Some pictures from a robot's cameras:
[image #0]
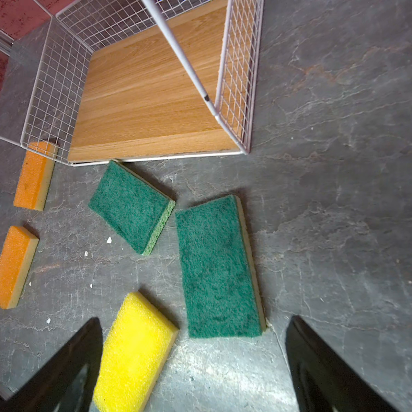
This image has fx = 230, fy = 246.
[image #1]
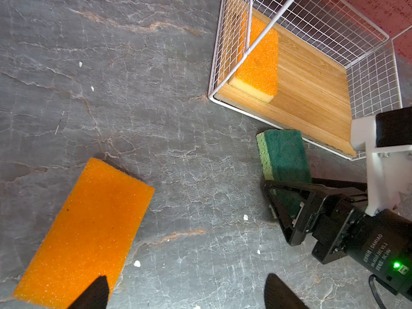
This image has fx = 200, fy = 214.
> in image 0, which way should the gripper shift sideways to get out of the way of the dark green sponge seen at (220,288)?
left
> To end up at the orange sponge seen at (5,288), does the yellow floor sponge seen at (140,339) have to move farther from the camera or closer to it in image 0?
farther
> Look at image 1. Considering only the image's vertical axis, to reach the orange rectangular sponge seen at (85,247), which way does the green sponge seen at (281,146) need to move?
down
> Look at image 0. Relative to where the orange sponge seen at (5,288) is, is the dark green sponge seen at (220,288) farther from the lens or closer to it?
closer
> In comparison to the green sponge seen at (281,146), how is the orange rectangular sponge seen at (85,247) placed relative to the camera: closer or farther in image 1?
closer
